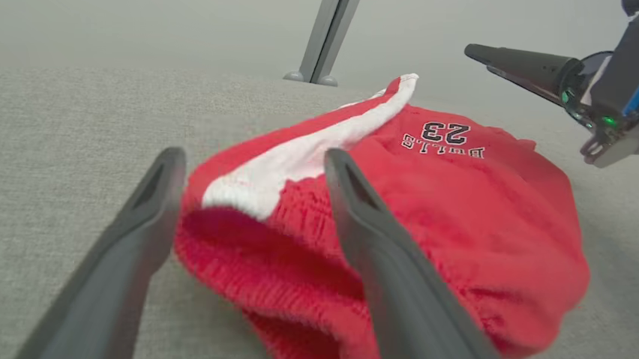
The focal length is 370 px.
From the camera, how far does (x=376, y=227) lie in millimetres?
81

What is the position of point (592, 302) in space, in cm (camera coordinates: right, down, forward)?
(16.1, 7.2, 24.6)

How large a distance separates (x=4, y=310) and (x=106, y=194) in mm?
67

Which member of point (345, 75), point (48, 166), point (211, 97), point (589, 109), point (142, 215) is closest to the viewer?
point (142, 215)

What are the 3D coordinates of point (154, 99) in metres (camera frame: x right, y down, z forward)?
(-0.123, -0.059, 0.258)

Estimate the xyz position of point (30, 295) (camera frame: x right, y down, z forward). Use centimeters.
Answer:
(-11.2, 4.6, 13.3)

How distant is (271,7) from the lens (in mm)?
559

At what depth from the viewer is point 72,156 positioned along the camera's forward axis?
0.188m

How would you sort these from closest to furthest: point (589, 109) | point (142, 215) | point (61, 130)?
point (142, 215) < point (61, 130) < point (589, 109)

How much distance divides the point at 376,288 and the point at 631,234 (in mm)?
347

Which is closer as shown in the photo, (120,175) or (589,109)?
(120,175)

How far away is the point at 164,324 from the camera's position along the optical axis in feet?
0.476

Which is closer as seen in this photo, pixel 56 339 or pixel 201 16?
pixel 56 339

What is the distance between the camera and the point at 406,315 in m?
0.066

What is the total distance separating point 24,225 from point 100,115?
0.095 metres

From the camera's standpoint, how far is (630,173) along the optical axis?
1.472ft

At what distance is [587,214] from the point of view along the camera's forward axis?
1.078 feet

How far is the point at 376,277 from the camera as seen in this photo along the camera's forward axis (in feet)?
0.247

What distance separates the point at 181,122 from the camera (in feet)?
0.796

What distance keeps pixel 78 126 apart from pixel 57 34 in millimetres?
426

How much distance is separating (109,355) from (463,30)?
76.2 cm

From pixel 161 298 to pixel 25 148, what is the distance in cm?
12.1

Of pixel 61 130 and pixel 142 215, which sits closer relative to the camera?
pixel 142 215
